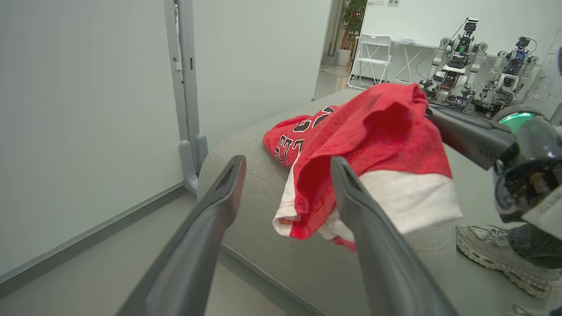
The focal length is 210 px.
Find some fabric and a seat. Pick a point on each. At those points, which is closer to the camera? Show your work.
Fabric: pixel (375, 131), depth ~ 14.7 cm
Seat: pixel (369, 40), depth ~ 338.4 cm
Compare the depths: 14.7 < 338.4
Closer to the camera: fabric
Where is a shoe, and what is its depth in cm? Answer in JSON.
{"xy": [483, 244], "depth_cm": 68.0}
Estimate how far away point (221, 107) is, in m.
0.845
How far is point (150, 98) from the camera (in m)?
0.600
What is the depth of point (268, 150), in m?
0.492
